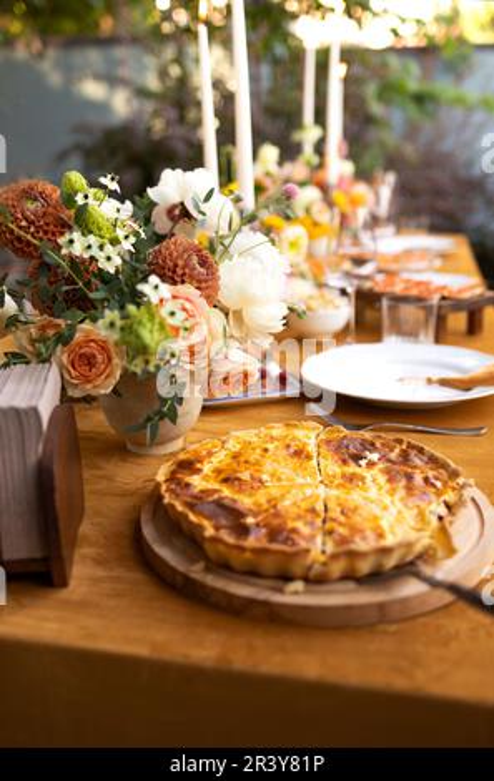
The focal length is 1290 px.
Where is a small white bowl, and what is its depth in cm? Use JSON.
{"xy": [320, 321], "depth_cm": 177.4}
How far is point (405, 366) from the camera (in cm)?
159.5
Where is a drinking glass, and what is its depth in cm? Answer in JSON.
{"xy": [410, 319], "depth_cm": 172.3}
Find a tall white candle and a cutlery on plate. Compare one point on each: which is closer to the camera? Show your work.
Tall white candle: at (333, 113), depth: about 219.0 cm
Cutlery on plate: at (408, 427), depth: about 141.7 cm
Compare the depths: 141.7 < 219.0
Closer to the camera: cutlery on plate
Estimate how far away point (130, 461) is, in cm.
136.3
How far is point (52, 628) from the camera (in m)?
1.120
